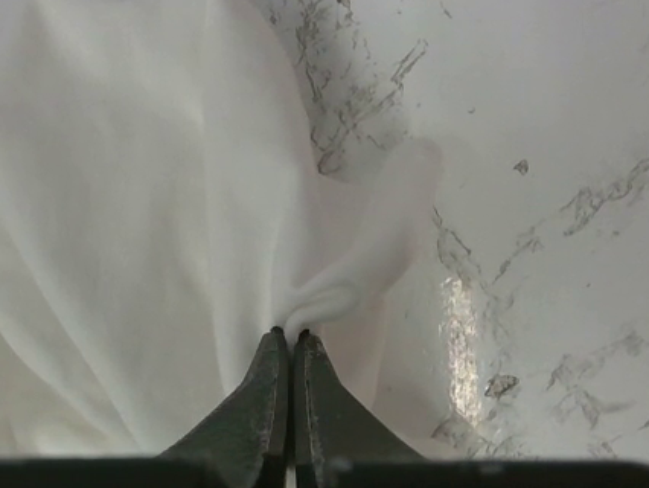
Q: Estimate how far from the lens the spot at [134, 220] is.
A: I'd estimate 20.3 cm.
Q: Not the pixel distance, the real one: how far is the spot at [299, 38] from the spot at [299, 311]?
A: Close to 12.0 cm.
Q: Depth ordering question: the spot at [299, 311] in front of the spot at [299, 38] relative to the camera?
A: Yep
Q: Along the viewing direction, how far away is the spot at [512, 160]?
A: It's about 22.2 cm away.
